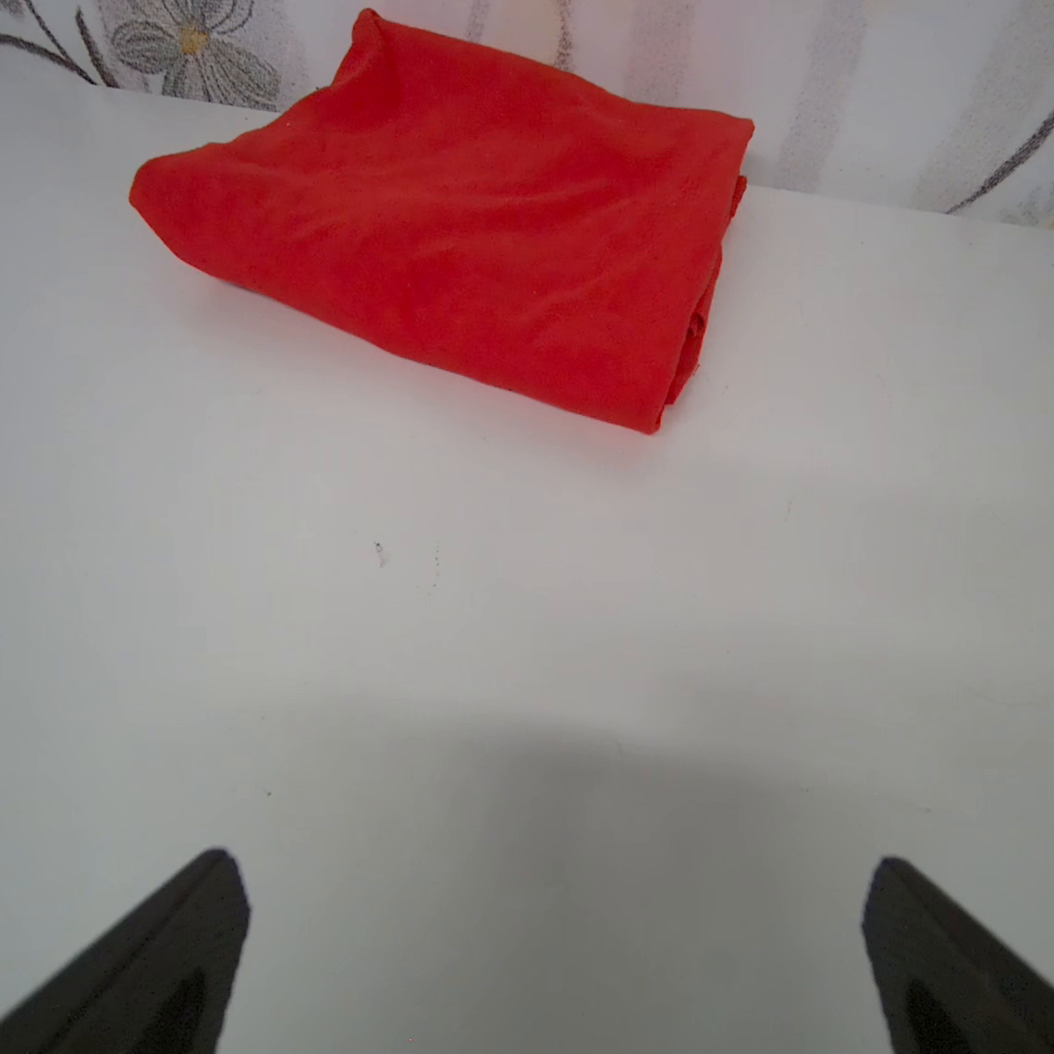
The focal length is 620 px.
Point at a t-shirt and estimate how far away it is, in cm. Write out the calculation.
Location: (462, 222)
Endpoints: (231, 141), (716, 282)
Size in the image = sqrt((716 - 231)^2 + (282 - 141)^2) = 505 px
Actual size: about 23.6 cm
Distance from the camera = focal length * actual size / size in the image = 620 * 23.6 / 505 = 29.0 cm
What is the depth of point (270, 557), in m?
0.208
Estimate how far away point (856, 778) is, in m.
0.179
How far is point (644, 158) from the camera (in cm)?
31.5
